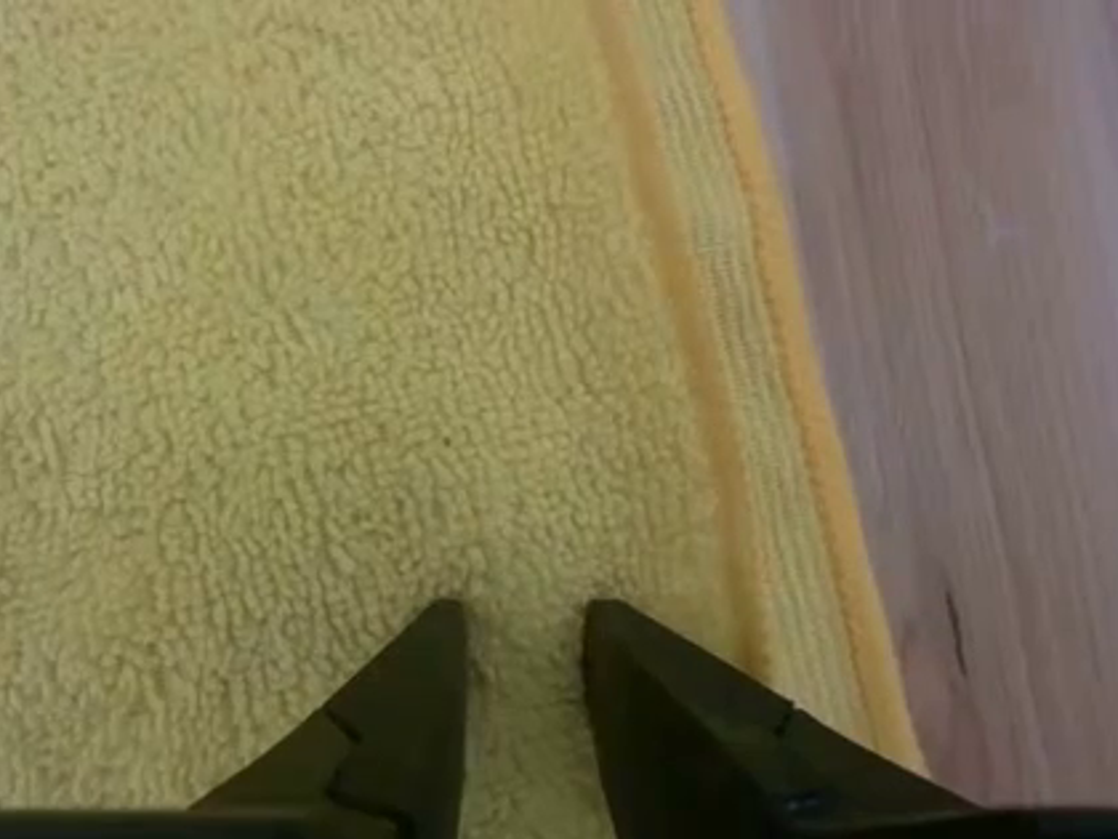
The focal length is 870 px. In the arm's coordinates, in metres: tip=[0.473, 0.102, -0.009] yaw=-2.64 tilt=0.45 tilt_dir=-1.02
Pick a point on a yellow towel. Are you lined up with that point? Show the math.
Yellow towel: at (185, 328)
Where the gripper would land: (529, 630)
Error right in the image ≈ -0.043 m
Error up in the image ≈ 0.037 m
Image right, in the arm's axes = (cos(yaw), sin(yaw)) = (cos(-2.64), sin(-2.64)) = (-0.877, -0.481)
Image up, in the arm's axes = (-sin(yaw), cos(yaw)) = (0.481, -0.877)
Move = error right · image right + error up · image up = -0.043 · (-0.877, -0.481) + 0.037 · (0.481, -0.877) = (0.056, -0.012) m
Target = tip + move = (0.473, 0.102) + (0.056, -0.012) = (0.529, 0.090) m
Distance to move = √(0.056² + (-0.012)²) = 0.057 m
Lined up (within 0.02 m)? 0.057 ≥ 0.02, so no
